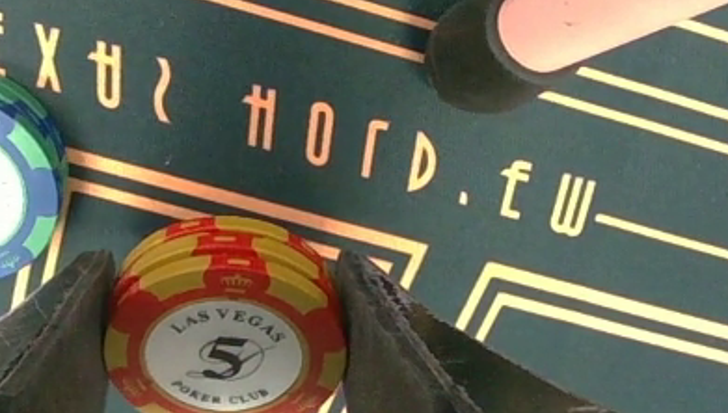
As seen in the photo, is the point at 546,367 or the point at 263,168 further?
the point at 546,367

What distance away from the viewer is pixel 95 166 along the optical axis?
0.494 feet

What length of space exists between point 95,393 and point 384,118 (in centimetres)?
7.1

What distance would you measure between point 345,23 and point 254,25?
16 millimetres

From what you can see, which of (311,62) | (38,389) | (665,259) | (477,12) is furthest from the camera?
(665,259)

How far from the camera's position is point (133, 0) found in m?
0.137

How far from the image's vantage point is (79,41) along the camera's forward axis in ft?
0.455

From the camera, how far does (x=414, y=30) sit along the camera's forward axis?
14.6 cm

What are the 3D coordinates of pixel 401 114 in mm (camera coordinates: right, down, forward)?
(6, -17, 153)

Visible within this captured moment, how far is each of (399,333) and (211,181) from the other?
6.3 centimetres

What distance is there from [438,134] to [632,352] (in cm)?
6.8

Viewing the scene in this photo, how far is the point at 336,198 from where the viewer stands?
16.0cm

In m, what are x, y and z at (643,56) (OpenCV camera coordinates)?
(0.049, -0.027, 0.153)

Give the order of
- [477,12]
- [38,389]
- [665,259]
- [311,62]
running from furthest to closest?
[665,259] > [311,62] > [477,12] > [38,389]

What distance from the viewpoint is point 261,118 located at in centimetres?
15.0

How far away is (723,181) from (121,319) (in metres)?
0.117

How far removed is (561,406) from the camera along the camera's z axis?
0.085 meters

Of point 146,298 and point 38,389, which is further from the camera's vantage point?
point 146,298

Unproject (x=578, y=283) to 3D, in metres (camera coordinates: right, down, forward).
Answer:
(0.043, 0.016, 0.175)

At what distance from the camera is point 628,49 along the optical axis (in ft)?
0.500

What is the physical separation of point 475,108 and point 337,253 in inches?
1.74

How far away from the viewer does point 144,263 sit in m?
0.133

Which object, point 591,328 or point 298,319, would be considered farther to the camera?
point 591,328
